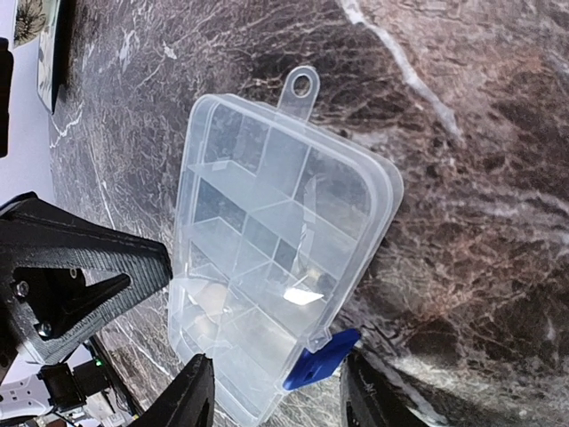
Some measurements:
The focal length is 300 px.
Along the camera's viewing axis, the box @ <276, 231> is 9.4 cm out.
Along the viewing axis, the blue latch @ <322, 360> lies beyond the surface at <440, 119> by 2.4 cm.
The depth of the surface at <494, 12> is 4.6 cm.
